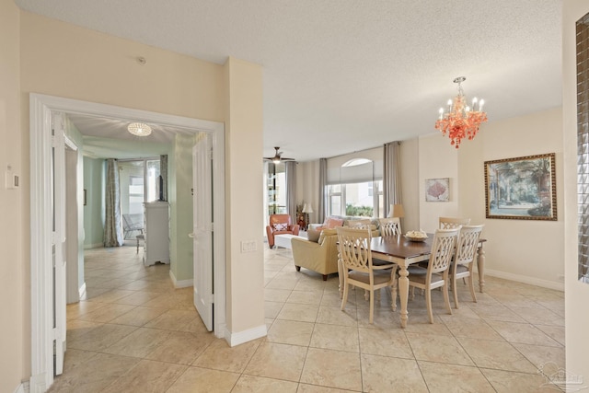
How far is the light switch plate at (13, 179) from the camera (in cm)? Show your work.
Endpoints: (10, 170), (10, 188)
Actual span ≈ 11.9 cm
Span in pixels = 188 - 170 = 18 px
Focal length ≈ 250 px
Distance from the camera = focal length × actual span / span in pixels = 250 × 11.9 / 18 = 165.3 cm
